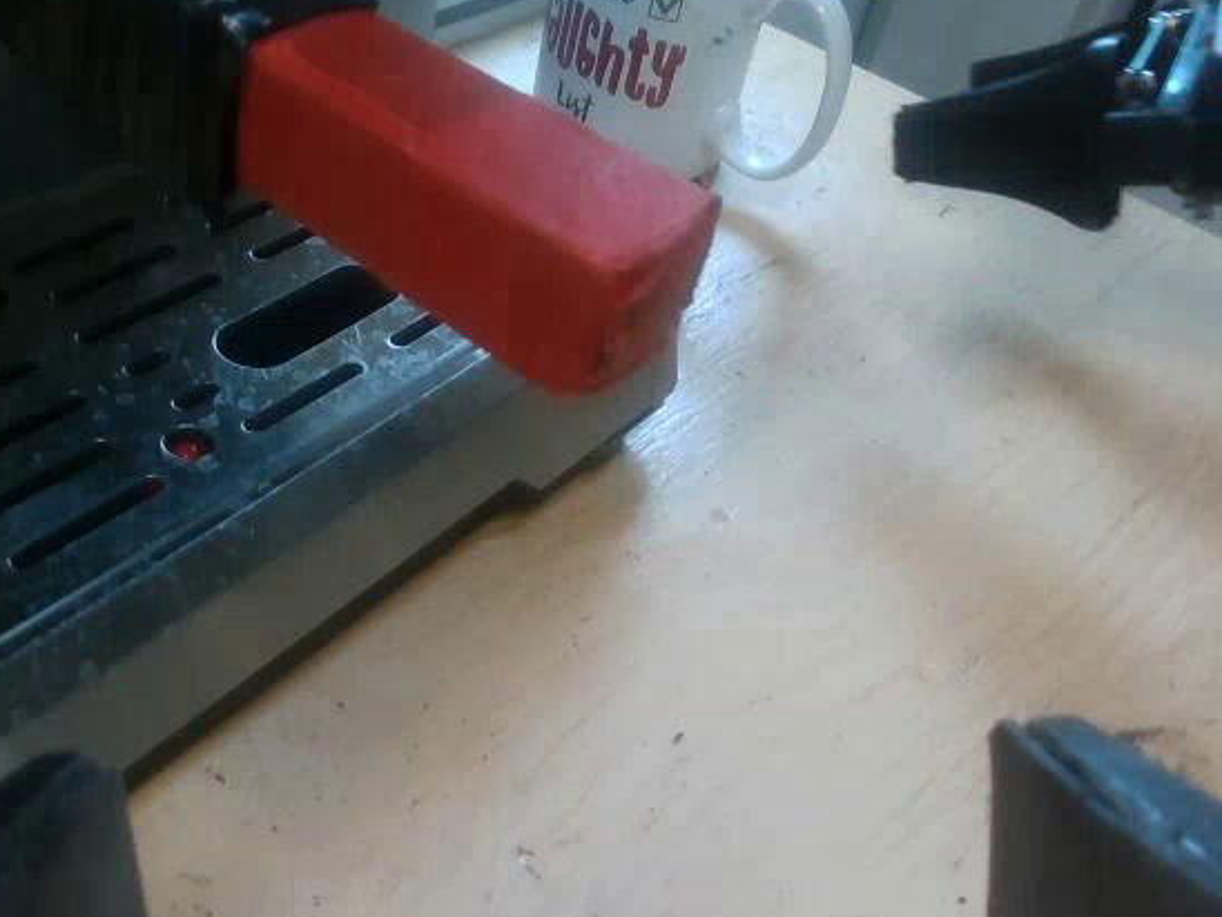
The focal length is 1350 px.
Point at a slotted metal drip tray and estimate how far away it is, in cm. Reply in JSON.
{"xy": [123, 436], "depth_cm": 28.9}
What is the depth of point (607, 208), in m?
0.12
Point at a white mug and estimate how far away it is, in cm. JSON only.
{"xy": [650, 30], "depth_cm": 48.0}
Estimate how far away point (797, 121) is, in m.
0.59
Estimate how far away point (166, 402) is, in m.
0.30
